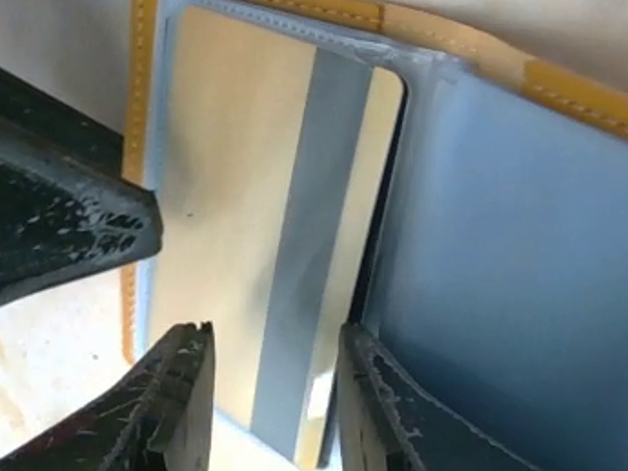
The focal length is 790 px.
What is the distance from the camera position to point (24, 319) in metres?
0.24

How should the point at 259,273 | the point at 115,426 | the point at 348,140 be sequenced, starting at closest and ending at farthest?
the point at 115,426
the point at 348,140
the point at 259,273

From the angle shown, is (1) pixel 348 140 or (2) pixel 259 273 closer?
(1) pixel 348 140

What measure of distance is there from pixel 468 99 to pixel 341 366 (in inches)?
1.99

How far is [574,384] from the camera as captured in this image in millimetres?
127

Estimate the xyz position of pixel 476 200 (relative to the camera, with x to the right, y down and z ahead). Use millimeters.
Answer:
(27, -6, 132)

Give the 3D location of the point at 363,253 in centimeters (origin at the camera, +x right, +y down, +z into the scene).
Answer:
(0.9, 0.3, 14.7)

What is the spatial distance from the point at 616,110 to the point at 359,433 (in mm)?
62

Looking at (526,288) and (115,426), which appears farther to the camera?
(526,288)

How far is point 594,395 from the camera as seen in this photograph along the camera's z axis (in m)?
0.12

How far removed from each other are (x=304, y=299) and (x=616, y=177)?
6.7 centimetres

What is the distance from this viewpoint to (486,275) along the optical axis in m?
0.13

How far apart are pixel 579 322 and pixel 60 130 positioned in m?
0.12

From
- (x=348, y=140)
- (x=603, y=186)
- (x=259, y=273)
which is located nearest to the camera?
(x=603, y=186)

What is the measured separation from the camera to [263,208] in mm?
159

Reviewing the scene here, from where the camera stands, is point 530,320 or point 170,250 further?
point 170,250

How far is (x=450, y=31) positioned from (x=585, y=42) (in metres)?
0.02

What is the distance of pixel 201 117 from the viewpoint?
0.530ft

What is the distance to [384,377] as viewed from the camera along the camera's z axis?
0.11 metres

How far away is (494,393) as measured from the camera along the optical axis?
136 mm

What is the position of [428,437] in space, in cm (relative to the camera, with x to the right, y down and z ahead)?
(1.3, 2.3, 9.1)

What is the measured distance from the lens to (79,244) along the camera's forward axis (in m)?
0.15

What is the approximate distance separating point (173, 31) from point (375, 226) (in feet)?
0.19
